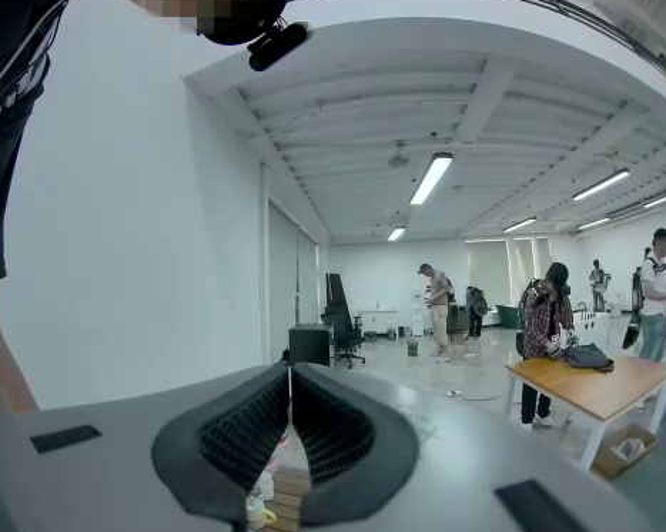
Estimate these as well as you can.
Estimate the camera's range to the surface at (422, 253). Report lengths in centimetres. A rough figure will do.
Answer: 507 cm.
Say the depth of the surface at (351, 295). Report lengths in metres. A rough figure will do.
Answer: 5.12 m.
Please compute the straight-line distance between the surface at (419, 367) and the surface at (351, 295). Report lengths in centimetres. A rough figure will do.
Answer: 221 cm.
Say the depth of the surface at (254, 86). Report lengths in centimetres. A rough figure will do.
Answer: 119 cm.
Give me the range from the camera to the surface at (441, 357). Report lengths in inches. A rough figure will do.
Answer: 149 in.
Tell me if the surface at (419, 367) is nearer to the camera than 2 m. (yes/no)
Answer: No.
